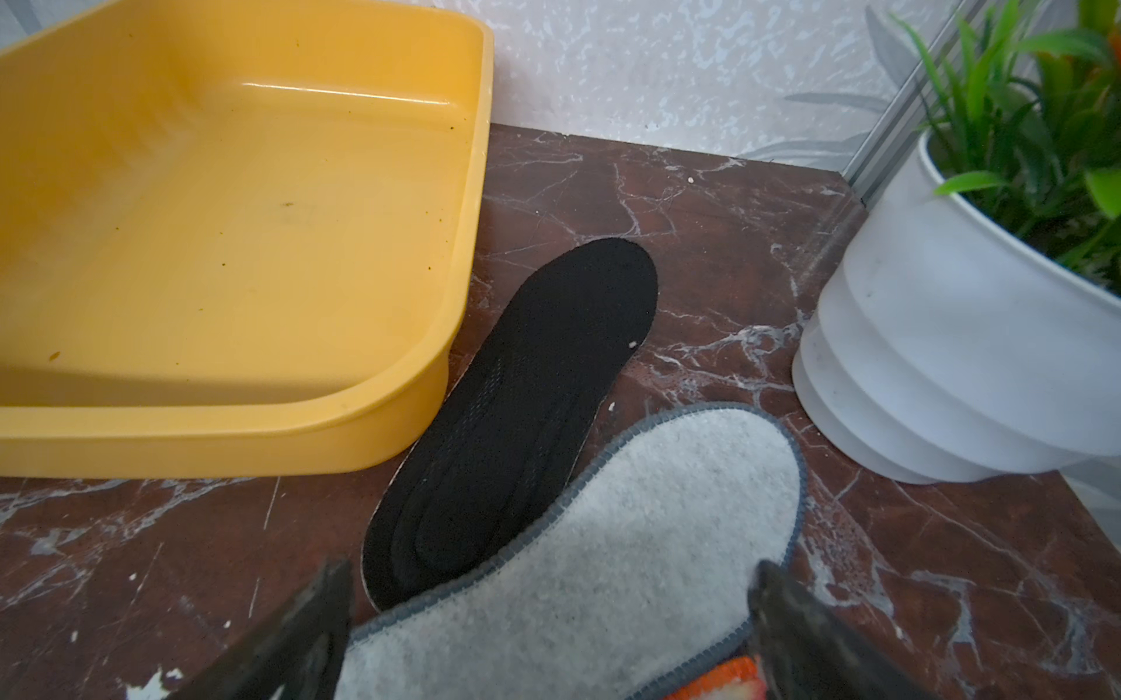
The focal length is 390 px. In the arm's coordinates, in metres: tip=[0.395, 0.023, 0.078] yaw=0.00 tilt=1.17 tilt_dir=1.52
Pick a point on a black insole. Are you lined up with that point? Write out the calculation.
Black insole: at (484, 472)
Spot straight below the gripper: (533, 615)
Error right in the image ≈ -0.022 m
Error up in the image ≈ 0.048 m
Image right, in the arm's axes = (cos(yaw), sin(yaw)) = (cos(0.00), sin(0.00)) = (1.000, 0.000)
Image up, in the arm's axes = (-sin(yaw), cos(yaw)) = (0.000, 1.000)
Move = error right * image right + error up * image up = -0.022 * (1.000, 0.000) + 0.048 * (0.000, 1.000) = (-0.022, 0.048) m
New position = tip + move = (0.395, 0.023) + (-0.022, 0.048) = (0.373, 0.071) m
Length of the move = sqrt((-0.022)^2 + 0.048^2) = 0.053 m
Lined up (within 0.02 m)? 0.053 >= 0.02, so no
